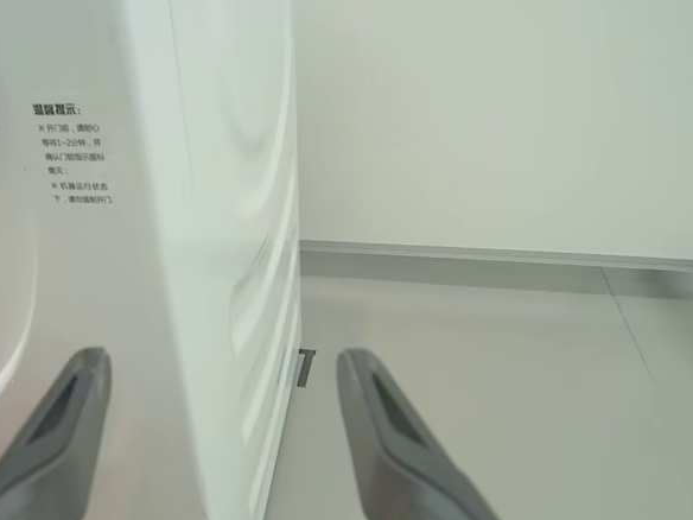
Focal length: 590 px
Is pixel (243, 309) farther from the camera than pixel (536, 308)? No.
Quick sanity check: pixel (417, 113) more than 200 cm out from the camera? No.
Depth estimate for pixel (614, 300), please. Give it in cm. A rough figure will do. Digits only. 104
